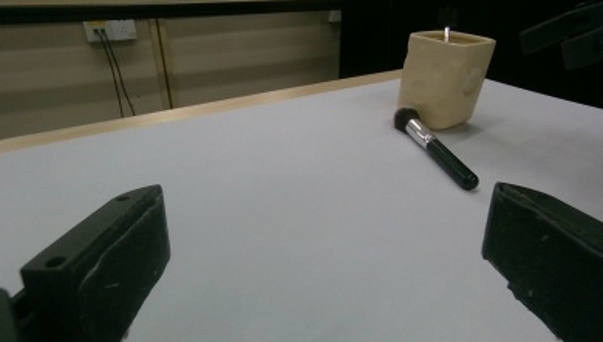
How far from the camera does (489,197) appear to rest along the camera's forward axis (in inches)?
12.59

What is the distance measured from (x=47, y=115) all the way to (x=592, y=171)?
1.559 metres

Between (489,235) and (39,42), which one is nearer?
(489,235)

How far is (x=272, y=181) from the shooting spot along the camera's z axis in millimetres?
326

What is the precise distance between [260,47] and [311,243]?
153.7 centimetres

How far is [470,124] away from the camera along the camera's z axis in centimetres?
46.7

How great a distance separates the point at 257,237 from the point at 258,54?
1.530m

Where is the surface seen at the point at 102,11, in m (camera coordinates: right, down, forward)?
(-0.546, -0.437, 0.905)

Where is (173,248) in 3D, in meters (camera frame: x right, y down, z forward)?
(-0.095, 0.057, 0.245)

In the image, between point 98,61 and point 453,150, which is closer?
point 453,150

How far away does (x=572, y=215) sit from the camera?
71 mm

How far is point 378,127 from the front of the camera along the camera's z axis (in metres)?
0.446

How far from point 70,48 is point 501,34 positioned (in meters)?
1.411

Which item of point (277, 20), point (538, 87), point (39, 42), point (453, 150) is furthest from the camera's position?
point (277, 20)

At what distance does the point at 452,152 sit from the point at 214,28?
135.9 centimetres

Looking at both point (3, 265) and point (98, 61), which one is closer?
point (3, 265)

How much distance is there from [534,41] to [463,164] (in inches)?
6.06

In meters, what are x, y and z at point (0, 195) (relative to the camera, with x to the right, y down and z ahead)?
(-0.269, 0.022, 0.291)

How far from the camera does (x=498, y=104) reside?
0.539m

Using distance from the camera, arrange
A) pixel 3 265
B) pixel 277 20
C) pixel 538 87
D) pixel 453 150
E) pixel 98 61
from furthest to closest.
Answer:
pixel 277 20 > pixel 98 61 > pixel 538 87 > pixel 453 150 > pixel 3 265

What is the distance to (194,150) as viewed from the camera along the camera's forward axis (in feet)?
1.223

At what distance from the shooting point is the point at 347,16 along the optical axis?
1404mm

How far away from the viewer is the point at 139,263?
0.261ft
